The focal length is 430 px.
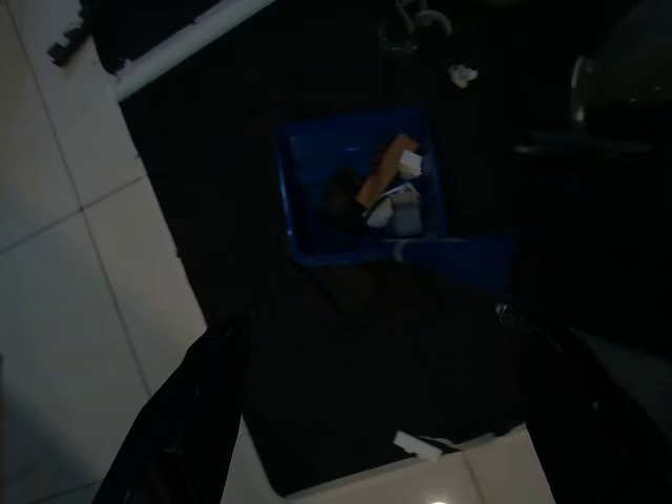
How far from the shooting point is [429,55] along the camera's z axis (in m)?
0.720

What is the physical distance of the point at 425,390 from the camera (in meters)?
0.732

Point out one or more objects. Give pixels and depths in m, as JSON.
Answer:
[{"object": "dustpan", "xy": [362, 190], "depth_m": 0.720}]

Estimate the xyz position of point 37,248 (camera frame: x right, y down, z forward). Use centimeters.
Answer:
(-66.1, -0.4, 92.3)

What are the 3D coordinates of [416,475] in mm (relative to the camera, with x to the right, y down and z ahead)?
(133, 393, 742)

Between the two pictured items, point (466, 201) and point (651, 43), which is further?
point (466, 201)

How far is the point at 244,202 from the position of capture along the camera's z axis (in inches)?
31.48

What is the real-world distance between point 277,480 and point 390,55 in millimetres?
797

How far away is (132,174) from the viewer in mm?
861

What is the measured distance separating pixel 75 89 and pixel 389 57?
663 mm

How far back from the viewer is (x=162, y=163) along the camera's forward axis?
0.841 metres

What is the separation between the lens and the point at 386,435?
749 mm

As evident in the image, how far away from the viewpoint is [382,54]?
0.737 meters

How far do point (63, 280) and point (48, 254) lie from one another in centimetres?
6.8

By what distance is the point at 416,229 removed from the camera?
2.370 ft

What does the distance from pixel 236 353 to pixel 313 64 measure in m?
0.755

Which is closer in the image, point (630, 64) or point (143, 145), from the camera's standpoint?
point (630, 64)
